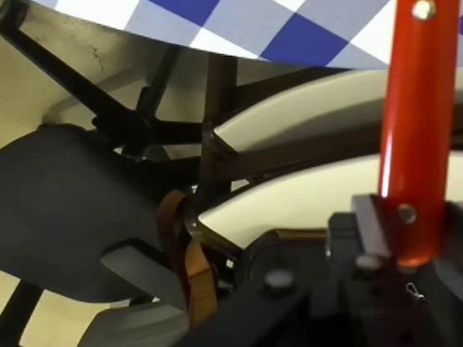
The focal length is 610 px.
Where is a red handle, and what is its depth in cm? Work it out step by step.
Pixel: (420, 94)
Edge pixels: (388, 87), (454, 92)
Size in pixels = sqrt((454 - 388)**2 + (92 - 87)**2) = 66 px
True size ~ 1.7 cm
Depth = focal length * true size / size in pixels = 610 * 1.7 / 66 = 15.7 cm
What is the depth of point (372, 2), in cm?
36.3
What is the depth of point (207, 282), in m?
0.896
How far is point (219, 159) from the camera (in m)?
1.012
